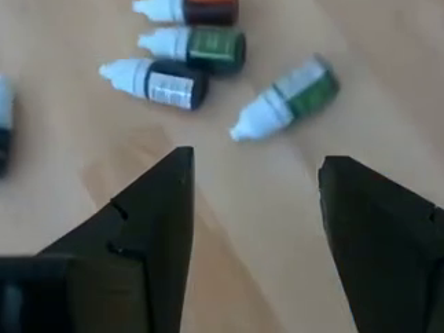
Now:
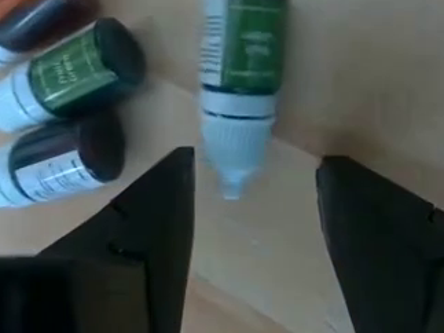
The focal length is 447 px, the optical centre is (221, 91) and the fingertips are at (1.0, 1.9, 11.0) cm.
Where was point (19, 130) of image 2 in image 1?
[161, 56]
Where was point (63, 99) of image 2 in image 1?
[200, 56]
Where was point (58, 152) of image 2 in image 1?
[182, 76]
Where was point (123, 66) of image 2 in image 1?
[238, 58]
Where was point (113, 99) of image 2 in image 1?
[218, 71]
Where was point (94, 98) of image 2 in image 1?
[215, 64]
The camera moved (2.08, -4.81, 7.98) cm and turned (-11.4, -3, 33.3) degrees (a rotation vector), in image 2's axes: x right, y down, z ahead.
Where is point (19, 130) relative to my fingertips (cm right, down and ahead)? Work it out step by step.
Same point in image 1: (161, 56)
Lens distortion: small
Without the rotation = (161, 56) rotated by (11.4, 3, -33.3) degrees = (147, 3)
Parallax in x = 147 - 19 = 128 px
Pixels from centre = 147 - 221 = -74 px
Depth = (focal length × move right - pixels from centre × move ahead) / parallax = (447 × 2.08 - (-74) × 7.98) / 128 = (929.76 - (-590.52)) / 128 = 1520.28 / 128 = 11.9 cm
Right of the camera = (x - centre x) × depth / focal length = (19 - 221) × 11.9 / 447 = -5.4 cm
Down from the camera = (y - centre y) × depth / focal length = (130 - 91) × 11.9 / 447 = 1.0 cm
From the fingertips = (right, down, depth) - fingertips = (-5.4, 1.0, 11.9) - (1.0, 1.9, 11.0) = (-6.4, -0.9, 0.9) cm
If I closed now, would that point be between the fingertips? no
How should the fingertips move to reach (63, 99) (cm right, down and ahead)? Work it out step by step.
Same point in image 1: (200, 56)
Lens distortion: small
Without the rotation = (200, 56) rotated by (11.4, 3, -33.3) degrees = (180, -19)
Parallax in y = -19 - 99 = -118 px
Pixels from centre = -19 - 91 = -110 px
Depth = (focal length × move down - pixels from centre × move ahead) / parallax = (447 × (-4.81) - (-110) × 7.98) / (-118) = (-2150.07 - (-877.8)) / (-118) = -1272.27 / (-118) = 10.8 cm
Right of the camera = (x - centre x) × depth / focal length = (63 - 221) × 10.8 / 447 = -3.8 cm
Down from the camera = (y - centre y) × depth / focal length = (99 - 91) × 10.8 / 447 = 0.2 cm
From the fingertips = (right, down, depth) - fingertips = (-3.8, 0.2, 10.8) - (1.0, 1.9, 11.0) = (-4.8, -1.7, -0.2) cm
If I closed now, would that point be between the fingertips? maybe
